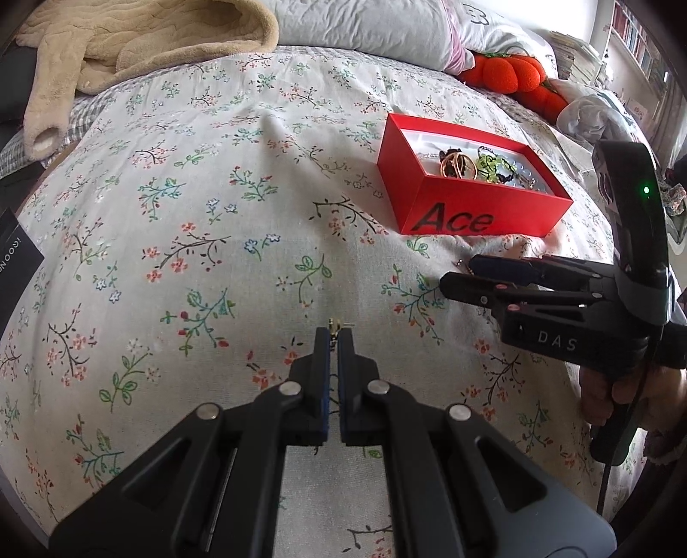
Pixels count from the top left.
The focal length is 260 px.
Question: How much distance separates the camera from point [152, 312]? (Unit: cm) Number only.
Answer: 12.5

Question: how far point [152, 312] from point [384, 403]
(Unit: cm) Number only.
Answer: 13.1

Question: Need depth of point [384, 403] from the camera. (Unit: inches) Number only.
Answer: 2.7

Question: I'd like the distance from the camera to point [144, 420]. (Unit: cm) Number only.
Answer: 9.0

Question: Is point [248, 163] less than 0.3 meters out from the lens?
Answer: yes

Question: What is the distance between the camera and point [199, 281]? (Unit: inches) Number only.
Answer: 5.6

